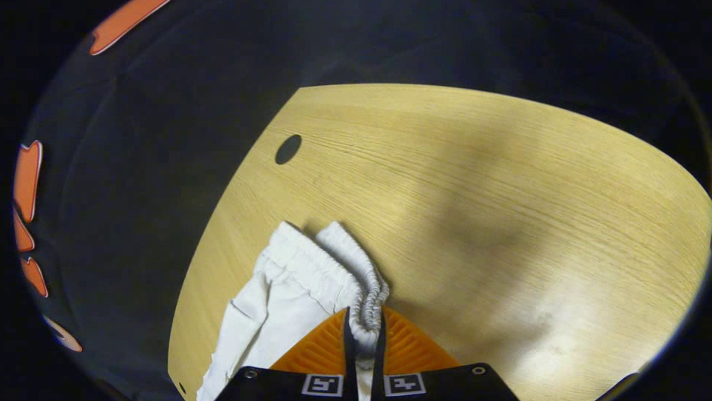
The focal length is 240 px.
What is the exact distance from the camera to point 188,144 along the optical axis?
1.087 feet

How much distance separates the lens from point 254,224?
316 mm

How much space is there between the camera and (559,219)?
0.402ft

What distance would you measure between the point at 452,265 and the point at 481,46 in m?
0.566

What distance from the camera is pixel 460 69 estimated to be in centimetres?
44.8

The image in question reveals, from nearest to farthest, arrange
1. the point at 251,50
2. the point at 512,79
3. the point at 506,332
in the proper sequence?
the point at 506,332 → the point at 251,50 → the point at 512,79

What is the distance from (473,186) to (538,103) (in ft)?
0.446

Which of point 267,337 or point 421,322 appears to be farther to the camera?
point 267,337

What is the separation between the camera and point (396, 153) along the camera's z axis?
0.232 m

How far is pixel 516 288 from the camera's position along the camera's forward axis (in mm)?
120

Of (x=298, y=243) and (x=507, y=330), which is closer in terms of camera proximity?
(x=507, y=330)

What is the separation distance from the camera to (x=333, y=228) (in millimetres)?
203

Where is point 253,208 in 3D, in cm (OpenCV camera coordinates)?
(-15.5, 1.2, 33.8)

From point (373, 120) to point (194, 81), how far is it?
30.8cm

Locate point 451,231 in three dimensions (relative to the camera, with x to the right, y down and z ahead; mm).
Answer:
(72, 26, 167)

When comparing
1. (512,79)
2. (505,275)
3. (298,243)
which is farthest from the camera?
(512,79)

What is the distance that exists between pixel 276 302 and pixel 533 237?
22.7 centimetres

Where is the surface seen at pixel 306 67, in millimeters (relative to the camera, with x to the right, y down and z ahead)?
(-107, -325, 430)

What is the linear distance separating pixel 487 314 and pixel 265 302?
198 mm

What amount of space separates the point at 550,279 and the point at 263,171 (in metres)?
0.401

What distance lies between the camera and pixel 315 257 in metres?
0.183

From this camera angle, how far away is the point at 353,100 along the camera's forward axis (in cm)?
32.5

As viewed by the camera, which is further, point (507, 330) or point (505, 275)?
point (505, 275)
